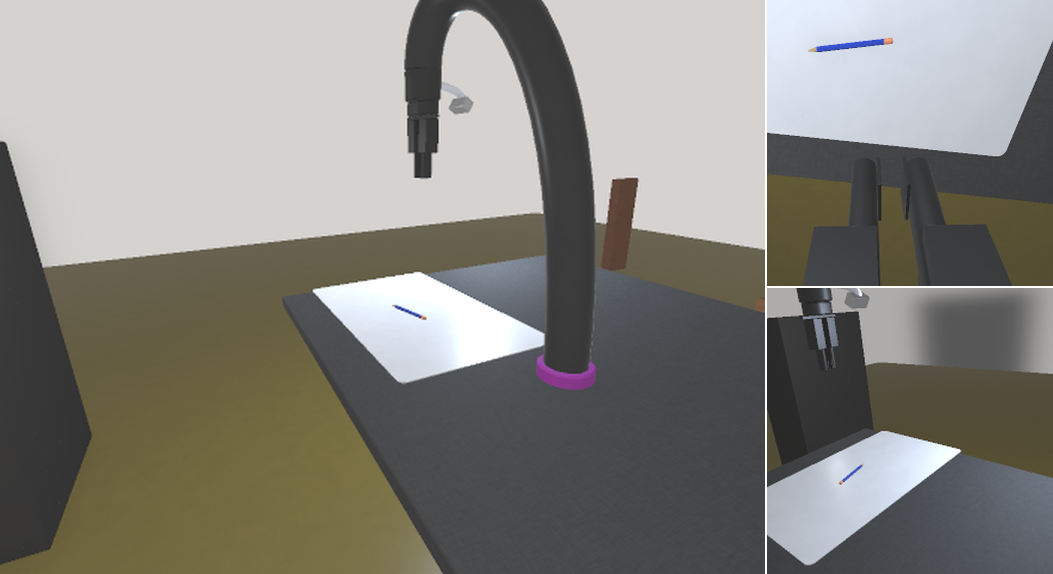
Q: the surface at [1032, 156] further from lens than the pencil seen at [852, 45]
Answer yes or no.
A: yes
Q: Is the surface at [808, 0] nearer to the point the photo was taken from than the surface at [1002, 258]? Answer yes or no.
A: yes
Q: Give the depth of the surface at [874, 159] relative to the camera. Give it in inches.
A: 20.9in
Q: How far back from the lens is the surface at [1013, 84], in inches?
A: 19.0in
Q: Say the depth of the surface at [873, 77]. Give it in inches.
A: 17.8in
